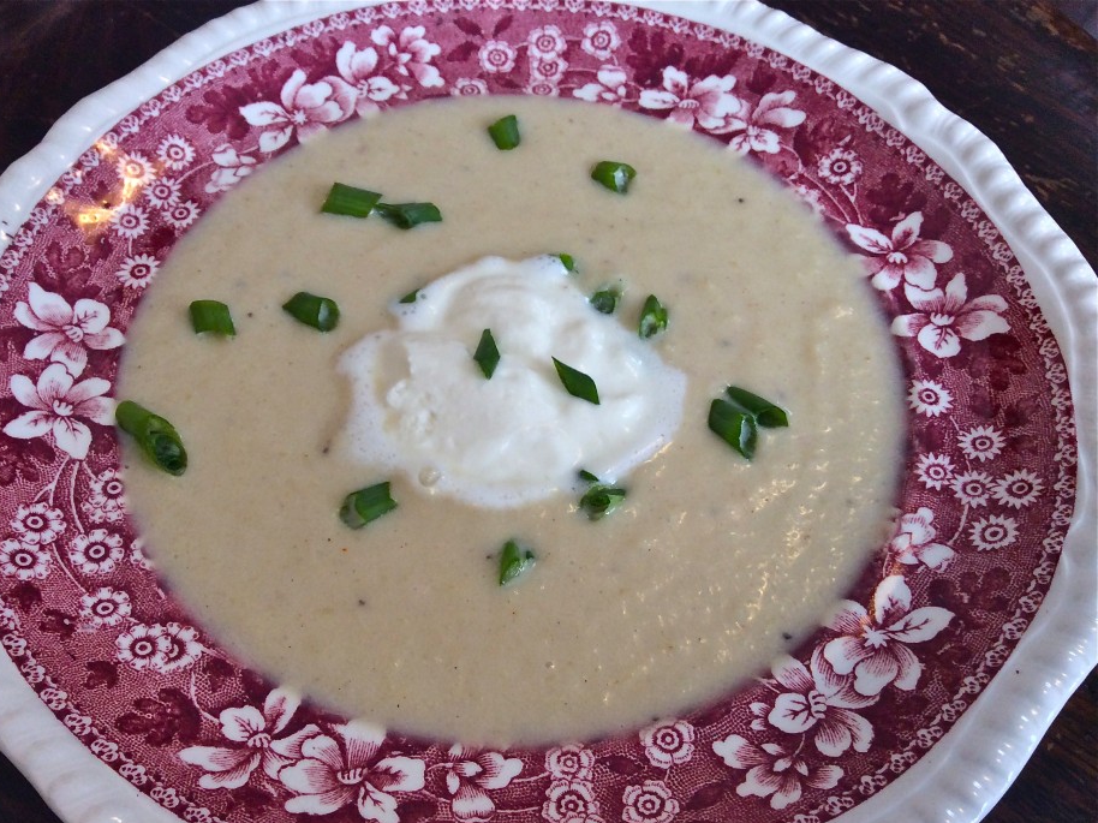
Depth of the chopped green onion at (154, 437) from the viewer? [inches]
9.3

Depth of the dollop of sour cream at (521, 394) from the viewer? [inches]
9.4

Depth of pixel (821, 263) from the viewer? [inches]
10.5

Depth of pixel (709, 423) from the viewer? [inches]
9.7

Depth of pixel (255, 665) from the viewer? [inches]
8.7

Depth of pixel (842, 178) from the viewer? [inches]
10.8

